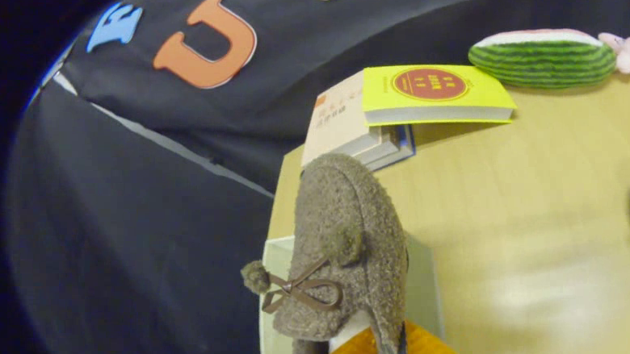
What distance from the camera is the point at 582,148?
249 millimetres

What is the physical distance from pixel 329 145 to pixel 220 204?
63.2 centimetres

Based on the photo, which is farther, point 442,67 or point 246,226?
point 246,226

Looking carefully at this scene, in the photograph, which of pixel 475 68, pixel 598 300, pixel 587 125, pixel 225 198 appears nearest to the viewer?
pixel 598 300

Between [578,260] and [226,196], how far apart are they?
1041 mm

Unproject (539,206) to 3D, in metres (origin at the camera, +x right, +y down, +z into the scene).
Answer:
(0.307, 0.032, 0.269)

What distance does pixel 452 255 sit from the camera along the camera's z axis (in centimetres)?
33.3

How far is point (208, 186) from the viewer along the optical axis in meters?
0.95

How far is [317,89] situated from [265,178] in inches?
20.31

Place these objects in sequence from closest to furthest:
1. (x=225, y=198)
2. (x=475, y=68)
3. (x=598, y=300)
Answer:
(x=598, y=300), (x=475, y=68), (x=225, y=198)

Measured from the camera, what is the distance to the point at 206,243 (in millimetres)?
895

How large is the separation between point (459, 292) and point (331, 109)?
1.623 feet

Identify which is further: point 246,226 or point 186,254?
point 246,226

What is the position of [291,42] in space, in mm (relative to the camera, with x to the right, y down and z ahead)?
(-94, -417, 629)

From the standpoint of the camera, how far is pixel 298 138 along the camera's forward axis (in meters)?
0.91

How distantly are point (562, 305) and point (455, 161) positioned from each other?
32.0 cm

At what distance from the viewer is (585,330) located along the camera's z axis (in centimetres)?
13.3

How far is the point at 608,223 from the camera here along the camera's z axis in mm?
177

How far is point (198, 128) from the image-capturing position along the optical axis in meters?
0.90

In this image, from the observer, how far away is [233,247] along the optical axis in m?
0.95

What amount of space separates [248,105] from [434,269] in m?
0.75

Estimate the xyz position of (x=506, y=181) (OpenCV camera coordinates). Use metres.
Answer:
(0.285, -0.005, 0.326)

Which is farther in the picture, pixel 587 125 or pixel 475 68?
pixel 475 68
